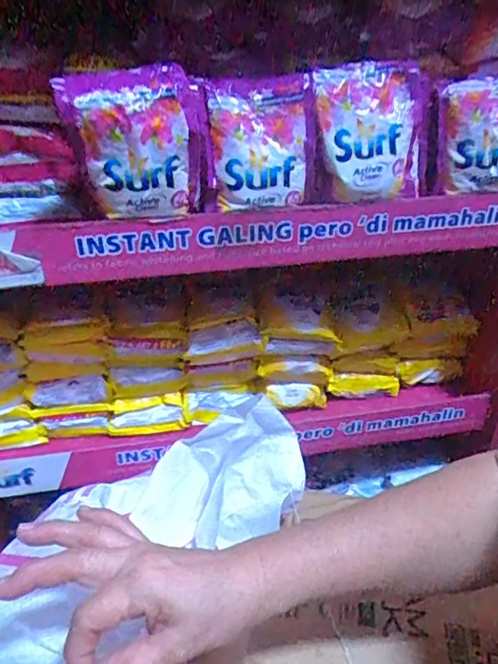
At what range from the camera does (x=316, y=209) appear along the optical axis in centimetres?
44.4

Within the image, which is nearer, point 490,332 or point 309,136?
point 309,136

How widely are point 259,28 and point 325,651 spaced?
483mm

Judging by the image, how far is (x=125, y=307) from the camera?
0.56 meters

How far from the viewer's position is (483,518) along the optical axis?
0.34 meters

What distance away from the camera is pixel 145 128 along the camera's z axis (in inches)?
15.09

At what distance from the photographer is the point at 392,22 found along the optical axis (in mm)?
360

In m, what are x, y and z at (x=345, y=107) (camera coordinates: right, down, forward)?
(0.076, -0.178, 0.419)

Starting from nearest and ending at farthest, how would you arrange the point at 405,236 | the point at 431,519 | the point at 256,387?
1. the point at 431,519
2. the point at 405,236
3. the point at 256,387

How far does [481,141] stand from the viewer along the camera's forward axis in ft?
1.44

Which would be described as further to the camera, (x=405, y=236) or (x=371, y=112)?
(x=405, y=236)

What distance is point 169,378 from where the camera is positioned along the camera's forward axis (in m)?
0.58

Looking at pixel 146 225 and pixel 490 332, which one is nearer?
pixel 146 225

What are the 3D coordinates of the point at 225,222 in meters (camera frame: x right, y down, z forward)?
(-0.020, -0.091, 0.441)

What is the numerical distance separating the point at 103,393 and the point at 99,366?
34 mm

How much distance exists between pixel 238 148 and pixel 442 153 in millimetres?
175

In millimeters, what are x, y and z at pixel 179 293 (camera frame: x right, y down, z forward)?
(-72, -41, 553)

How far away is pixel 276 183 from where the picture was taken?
427mm

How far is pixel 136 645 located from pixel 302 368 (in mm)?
356

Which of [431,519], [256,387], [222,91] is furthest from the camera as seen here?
[256,387]

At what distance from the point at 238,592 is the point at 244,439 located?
0.17m

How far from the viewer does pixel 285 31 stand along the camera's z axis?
1.320ft

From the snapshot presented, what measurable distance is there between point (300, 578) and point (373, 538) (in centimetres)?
5.3
